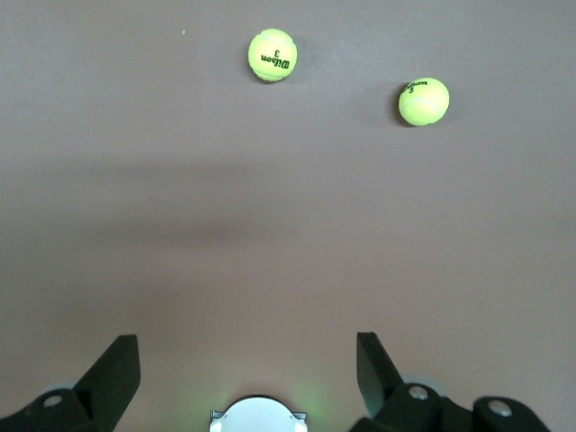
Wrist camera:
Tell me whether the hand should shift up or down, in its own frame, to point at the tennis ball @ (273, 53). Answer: up
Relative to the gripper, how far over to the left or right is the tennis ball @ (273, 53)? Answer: 16 mm right
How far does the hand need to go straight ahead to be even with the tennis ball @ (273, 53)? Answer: ~358 mm
